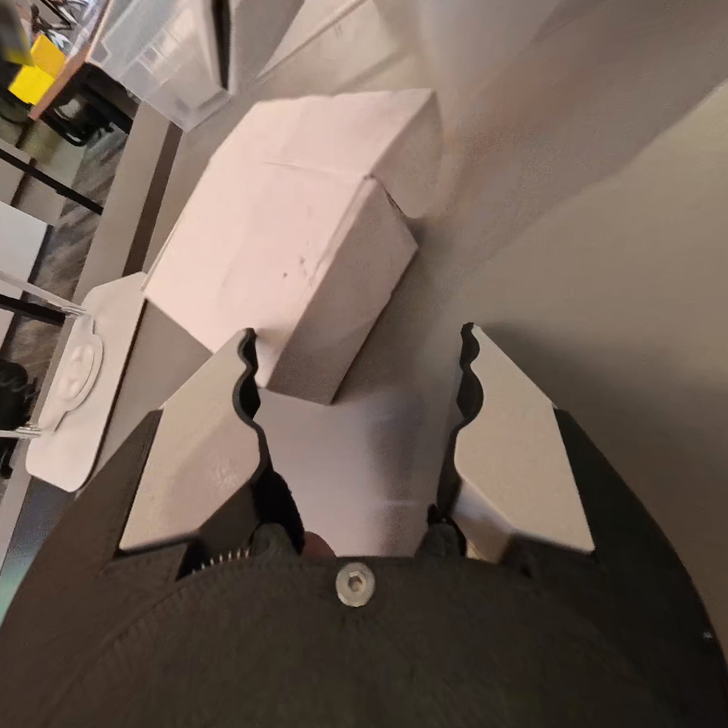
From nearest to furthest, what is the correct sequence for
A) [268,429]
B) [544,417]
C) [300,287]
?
1. [544,417]
2. [300,287]
3. [268,429]

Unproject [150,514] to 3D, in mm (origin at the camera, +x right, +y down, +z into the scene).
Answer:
(-41, 29, 62)

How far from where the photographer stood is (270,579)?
5.0 centimetres

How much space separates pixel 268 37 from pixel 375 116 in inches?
2.25

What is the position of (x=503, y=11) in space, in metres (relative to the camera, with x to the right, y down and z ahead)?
(0.086, -0.218, 0.199)

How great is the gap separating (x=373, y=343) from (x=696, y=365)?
0.13 meters

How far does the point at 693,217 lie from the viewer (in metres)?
0.12

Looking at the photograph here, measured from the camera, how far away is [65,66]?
1550 mm

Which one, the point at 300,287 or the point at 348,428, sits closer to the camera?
the point at 300,287

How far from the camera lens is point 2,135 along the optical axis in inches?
188.75

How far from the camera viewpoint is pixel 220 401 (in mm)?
89

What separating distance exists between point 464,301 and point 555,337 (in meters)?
0.04

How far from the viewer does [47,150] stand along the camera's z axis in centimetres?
444.6

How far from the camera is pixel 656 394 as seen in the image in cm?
11.6

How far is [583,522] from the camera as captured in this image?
6.2 cm

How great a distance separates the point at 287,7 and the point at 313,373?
0.430 feet

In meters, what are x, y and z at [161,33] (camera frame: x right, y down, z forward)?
(-0.193, -0.314, 0.300)

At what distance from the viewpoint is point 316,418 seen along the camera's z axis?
0.18 metres

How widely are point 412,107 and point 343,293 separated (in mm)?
86

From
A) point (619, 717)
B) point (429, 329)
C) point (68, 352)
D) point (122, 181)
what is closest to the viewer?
point (619, 717)

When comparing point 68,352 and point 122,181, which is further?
point 122,181

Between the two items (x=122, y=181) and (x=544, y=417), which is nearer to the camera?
(x=544, y=417)

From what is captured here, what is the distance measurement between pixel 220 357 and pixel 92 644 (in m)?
0.07
